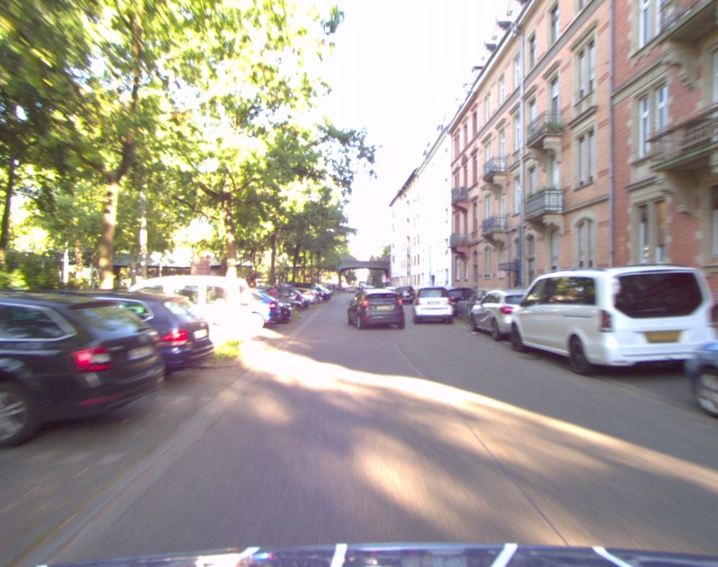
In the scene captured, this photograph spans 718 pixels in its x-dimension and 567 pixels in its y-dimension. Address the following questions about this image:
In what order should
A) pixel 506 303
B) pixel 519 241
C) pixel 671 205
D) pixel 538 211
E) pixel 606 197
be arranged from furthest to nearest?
pixel 519 241 → pixel 538 211 → pixel 606 197 → pixel 671 205 → pixel 506 303

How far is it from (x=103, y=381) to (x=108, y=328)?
27.1 inches

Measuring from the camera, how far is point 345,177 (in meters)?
22.3

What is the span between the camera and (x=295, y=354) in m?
12.6

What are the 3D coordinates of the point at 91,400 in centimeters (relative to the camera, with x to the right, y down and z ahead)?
(-258, 112, 468)

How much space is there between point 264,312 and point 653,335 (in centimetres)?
1238

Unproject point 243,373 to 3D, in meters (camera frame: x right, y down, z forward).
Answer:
(-2.29, 1.78, 9.70)

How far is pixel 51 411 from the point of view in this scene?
4504 millimetres

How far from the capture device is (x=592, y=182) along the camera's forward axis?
2078cm

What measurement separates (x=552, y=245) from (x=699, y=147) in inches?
461

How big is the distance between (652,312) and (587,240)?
1407cm

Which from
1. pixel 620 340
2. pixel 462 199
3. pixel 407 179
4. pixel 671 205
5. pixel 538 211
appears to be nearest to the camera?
pixel 620 340

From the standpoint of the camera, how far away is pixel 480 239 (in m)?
37.2

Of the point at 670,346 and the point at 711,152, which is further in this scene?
the point at 711,152

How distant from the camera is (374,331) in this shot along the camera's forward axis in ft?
59.9

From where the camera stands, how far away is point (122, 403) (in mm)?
4908

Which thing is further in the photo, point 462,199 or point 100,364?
point 462,199

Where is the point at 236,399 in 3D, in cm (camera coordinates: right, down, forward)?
(-193, 181, 770)

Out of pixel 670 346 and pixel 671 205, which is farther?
pixel 671 205

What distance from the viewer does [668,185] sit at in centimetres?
1443

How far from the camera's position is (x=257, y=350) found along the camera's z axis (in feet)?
43.6

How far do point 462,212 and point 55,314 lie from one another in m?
40.1

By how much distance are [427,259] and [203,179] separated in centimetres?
4149
